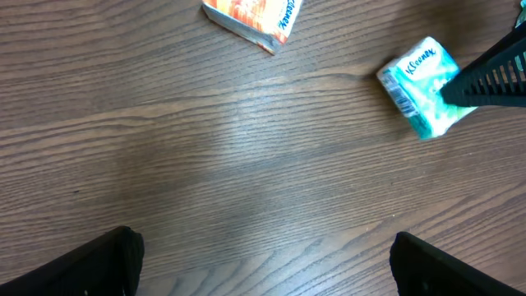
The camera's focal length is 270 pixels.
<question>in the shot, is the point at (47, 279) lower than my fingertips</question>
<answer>Yes.</answer>
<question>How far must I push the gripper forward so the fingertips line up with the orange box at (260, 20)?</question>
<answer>16.9 centimetres.</answer>
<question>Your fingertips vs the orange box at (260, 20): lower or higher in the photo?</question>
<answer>Lower.</answer>
